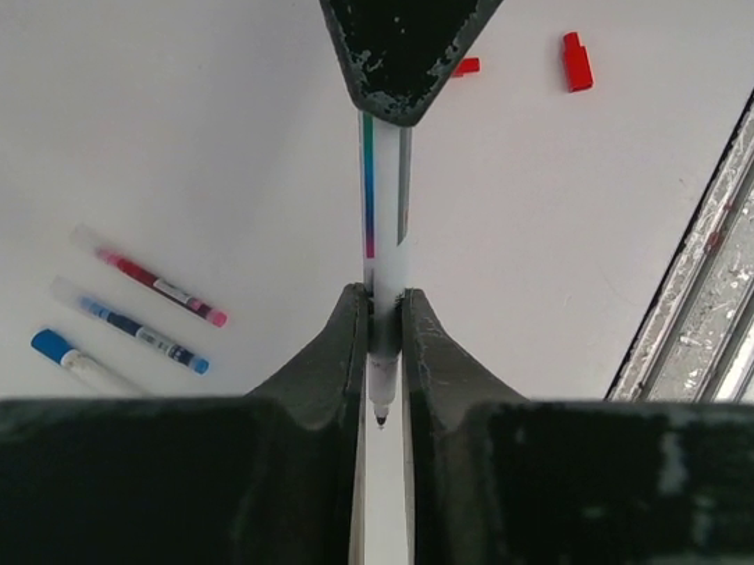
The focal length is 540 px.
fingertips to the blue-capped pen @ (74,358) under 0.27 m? no
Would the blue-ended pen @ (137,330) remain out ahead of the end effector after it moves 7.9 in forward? no
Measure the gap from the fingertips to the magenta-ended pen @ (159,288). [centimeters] 29.0
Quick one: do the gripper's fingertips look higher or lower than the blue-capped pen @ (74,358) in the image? higher
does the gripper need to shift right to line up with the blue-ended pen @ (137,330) no
